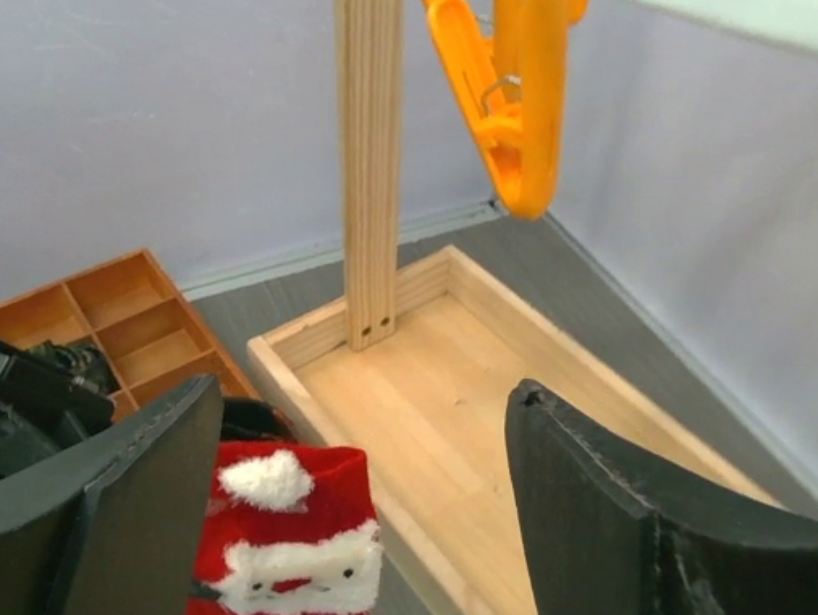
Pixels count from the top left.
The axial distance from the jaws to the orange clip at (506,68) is 6.8 centimetres.
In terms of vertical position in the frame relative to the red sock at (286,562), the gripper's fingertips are further up.
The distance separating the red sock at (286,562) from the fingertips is 8.7 centimetres.
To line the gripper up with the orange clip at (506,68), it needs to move 3.5 centimetres right.
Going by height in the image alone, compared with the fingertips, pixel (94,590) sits lower.
